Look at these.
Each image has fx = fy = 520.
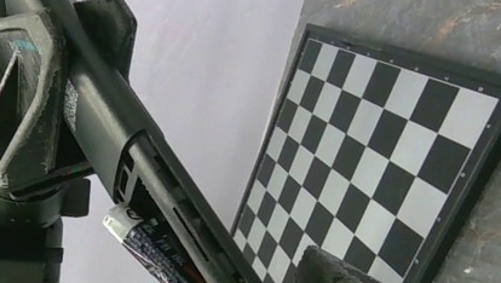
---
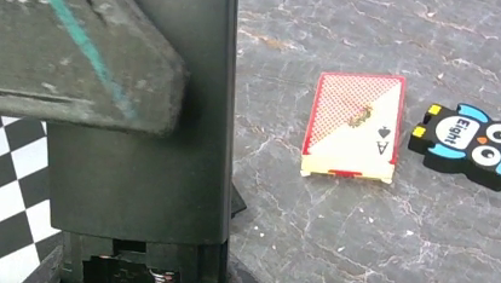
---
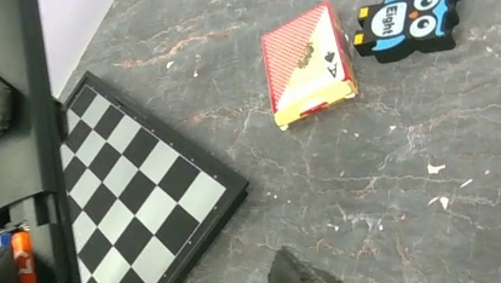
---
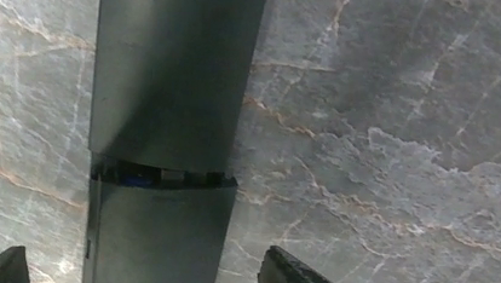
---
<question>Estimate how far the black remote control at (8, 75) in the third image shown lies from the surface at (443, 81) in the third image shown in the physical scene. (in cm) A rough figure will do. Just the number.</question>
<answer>33</answer>
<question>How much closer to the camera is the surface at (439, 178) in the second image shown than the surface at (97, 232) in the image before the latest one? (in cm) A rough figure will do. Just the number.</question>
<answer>8</answer>
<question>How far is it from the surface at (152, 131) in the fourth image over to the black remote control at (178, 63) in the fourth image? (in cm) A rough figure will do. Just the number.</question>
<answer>2</answer>
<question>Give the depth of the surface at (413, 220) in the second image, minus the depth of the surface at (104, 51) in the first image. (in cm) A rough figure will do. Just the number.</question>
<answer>23</answer>
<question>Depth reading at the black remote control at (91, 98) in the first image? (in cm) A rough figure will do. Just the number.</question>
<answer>15</answer>
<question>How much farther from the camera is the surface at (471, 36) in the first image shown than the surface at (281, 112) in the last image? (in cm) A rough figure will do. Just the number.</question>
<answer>30</answer>
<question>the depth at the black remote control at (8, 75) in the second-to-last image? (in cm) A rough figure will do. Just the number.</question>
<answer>15</answer>
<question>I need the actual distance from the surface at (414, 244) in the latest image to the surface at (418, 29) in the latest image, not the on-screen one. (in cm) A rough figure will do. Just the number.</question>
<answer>6</answer>
